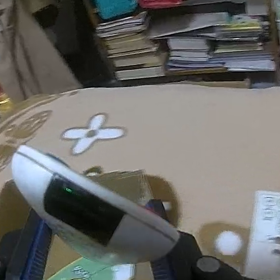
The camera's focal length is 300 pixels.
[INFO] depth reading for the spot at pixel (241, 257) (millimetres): 275
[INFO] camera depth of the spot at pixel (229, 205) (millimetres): 322
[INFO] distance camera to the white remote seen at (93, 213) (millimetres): 74
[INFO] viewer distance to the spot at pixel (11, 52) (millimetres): 1098
